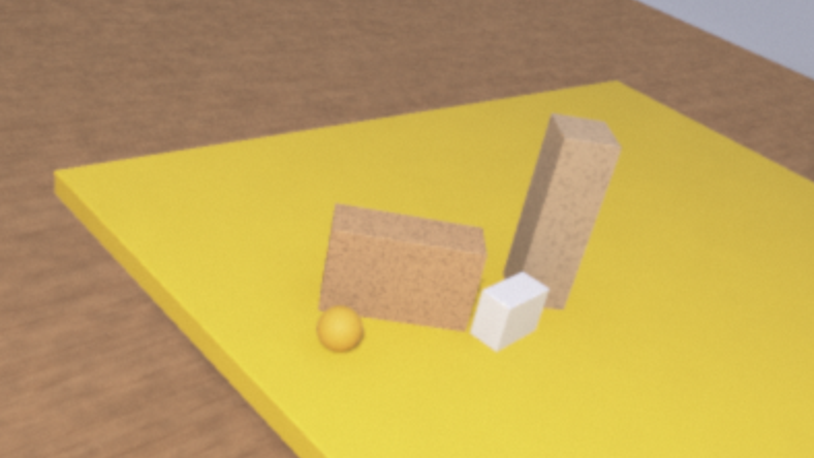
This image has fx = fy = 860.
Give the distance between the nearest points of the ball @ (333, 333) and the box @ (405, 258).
3 cm
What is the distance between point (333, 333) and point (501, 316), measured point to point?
16 cm
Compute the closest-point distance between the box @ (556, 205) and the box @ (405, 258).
5 cm
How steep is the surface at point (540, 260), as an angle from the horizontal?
90 deg
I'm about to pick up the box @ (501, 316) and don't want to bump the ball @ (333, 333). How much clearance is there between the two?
11 cm
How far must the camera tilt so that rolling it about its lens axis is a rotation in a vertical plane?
30 deg
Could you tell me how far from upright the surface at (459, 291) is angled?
0 deg
